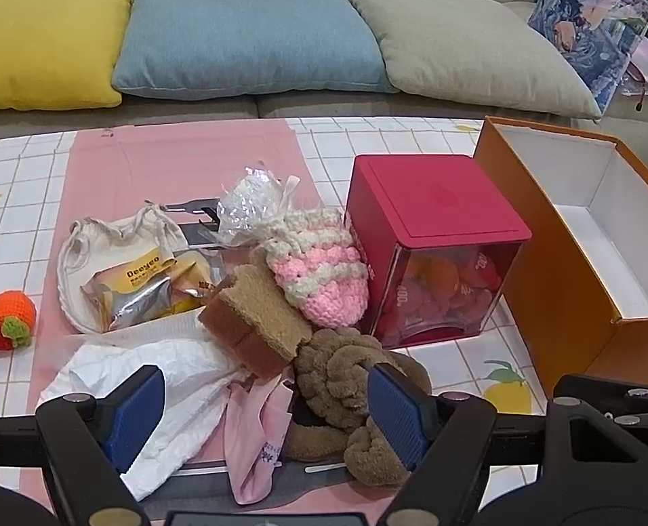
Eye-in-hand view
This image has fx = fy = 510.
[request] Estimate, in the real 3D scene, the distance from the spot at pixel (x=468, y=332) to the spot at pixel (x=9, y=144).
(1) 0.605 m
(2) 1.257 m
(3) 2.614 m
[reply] (1)
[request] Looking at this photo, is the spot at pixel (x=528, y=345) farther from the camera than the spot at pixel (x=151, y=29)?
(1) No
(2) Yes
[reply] (1)
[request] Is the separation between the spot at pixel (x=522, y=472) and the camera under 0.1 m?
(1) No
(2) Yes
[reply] (1)
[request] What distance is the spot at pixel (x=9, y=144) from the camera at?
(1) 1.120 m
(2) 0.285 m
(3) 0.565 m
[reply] (3)
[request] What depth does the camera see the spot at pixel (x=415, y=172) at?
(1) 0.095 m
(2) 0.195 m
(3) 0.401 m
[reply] (3)
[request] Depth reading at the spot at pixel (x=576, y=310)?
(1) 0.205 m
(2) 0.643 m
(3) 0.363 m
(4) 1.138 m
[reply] (3)
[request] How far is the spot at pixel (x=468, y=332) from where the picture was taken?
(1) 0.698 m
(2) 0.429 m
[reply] (2)
